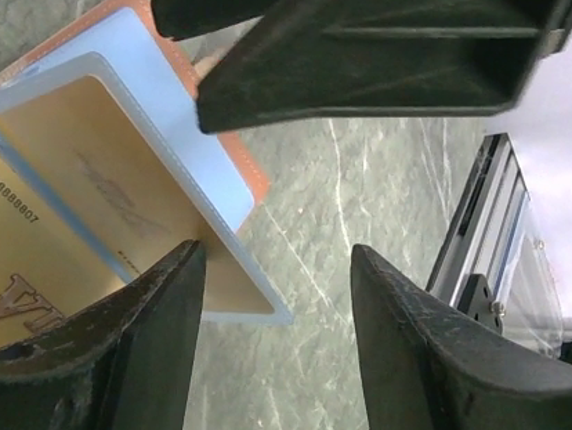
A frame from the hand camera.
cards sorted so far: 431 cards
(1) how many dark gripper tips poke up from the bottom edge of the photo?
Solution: two
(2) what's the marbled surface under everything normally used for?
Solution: putting things on or working at
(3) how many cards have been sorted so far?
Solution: 431 cards have been sorted so far.
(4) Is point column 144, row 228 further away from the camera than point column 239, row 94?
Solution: yep
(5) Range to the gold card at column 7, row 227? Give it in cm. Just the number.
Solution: 14.9
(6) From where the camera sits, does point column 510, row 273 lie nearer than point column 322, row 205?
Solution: nope
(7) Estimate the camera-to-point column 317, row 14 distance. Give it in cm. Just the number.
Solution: 11.1
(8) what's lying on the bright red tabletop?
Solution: the tabletop is grey, not red
